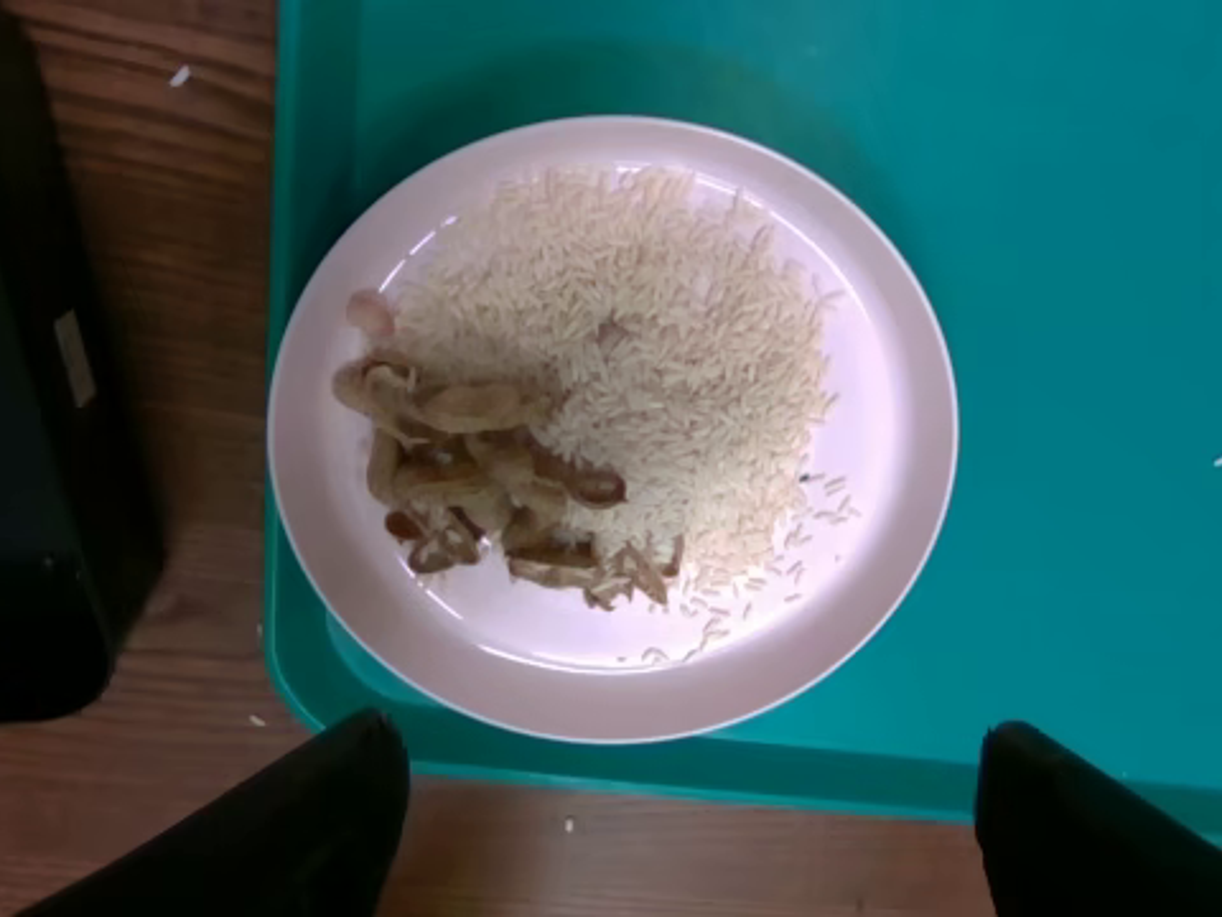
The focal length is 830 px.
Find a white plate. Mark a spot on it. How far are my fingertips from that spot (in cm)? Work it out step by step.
Where the fingertips would meet: pixel (686, 756), depth ≈ 9.5 cm
White plate: pixel (543, 663), depth ≈ 26.5 cm
Forward = object depth - fingertip depth = 26.5 - 9.5 = 17.0 cm
Right of the fingertips ≈ -4.8 cm
Down from the fingertips ≈ 3.0 cm
Distance = sqrt(forward^2 + right^2 + down^2) = sqrt(17.0^2 + (-4.8)^2 + 3.0^2) = 17.9 cm
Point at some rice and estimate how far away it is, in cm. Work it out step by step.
Location: (609, 294)
Opposite edges: (496, 192), (799, 509)
Size in the image = sqrt((799 - 496)^2 + (509 - 192)^2) = 439 px
Physical size ≈ 12.2 cm
Distance = focal length * physical size / size in the image = 830 * 12.2 / 439 = 23.1 cm
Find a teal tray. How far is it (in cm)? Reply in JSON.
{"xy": [1182, 187], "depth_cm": 22.8}
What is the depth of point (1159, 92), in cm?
21.8
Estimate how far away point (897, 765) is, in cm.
30.9
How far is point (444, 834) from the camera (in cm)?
30.4
